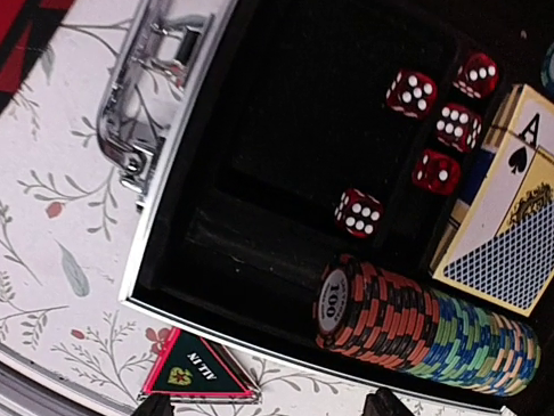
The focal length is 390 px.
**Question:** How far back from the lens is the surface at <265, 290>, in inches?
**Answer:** Roughly 6.6in from the viewpoint.

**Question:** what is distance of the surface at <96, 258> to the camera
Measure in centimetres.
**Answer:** 17.3cm from the camera.

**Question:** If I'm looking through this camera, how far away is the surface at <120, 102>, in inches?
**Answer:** It's 6.0in away.

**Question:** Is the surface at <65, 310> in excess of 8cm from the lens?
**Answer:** yep

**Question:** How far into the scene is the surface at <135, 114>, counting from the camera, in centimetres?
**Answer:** Roughly 15.8cm from the viewpoint.

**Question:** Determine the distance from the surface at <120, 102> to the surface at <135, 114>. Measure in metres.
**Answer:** 0.009m

